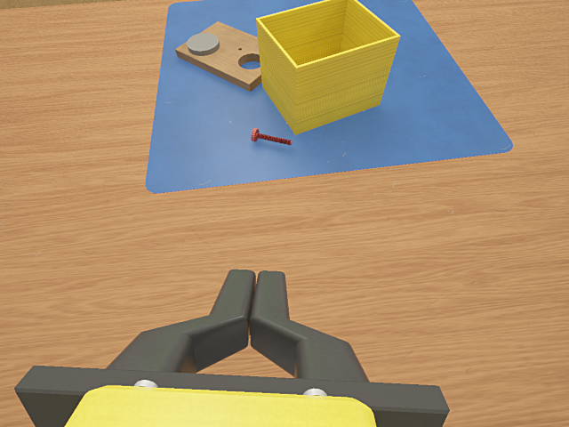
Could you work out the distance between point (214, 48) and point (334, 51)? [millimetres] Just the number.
158
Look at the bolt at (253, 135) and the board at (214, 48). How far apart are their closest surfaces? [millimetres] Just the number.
75
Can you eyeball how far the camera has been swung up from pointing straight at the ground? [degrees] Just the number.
31
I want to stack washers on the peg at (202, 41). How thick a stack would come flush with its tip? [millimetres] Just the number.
7
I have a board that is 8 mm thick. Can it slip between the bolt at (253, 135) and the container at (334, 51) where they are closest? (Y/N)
Y
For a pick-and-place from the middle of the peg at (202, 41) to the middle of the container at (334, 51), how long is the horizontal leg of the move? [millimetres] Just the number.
177
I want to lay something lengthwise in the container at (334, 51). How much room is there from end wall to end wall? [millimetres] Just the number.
107
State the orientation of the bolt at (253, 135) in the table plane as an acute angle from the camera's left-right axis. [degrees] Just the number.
18
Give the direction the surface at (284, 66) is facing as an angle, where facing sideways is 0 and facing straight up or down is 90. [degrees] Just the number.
0
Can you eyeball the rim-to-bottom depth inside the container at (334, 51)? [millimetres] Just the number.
79
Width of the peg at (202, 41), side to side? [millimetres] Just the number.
43
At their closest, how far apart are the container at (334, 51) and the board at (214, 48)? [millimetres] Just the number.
6
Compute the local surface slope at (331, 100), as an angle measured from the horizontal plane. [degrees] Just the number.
90
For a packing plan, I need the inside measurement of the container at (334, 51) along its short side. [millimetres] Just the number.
89
